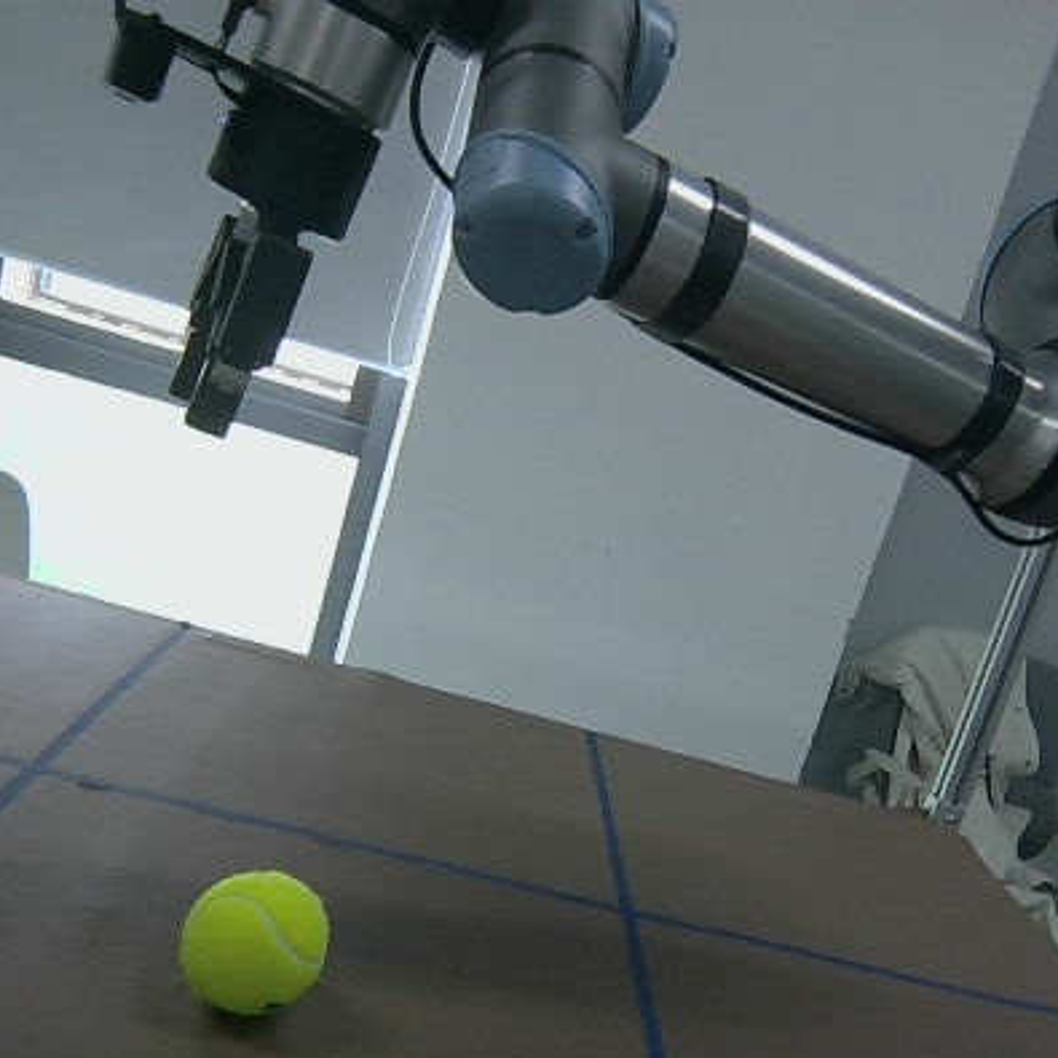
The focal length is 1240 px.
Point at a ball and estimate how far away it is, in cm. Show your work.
Location: (255, 936)
Endpoints: (180, 942), (328, 942)
Apparent size = 328 − 180 = 148 px
Physical size ≈ 6.7 cm
Depth = focal length × physical size / apparent size = 1240 × 6.7 / 148 = 56.1 cm
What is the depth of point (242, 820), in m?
0.81
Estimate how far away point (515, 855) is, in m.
0.89
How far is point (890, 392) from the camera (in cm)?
64.5
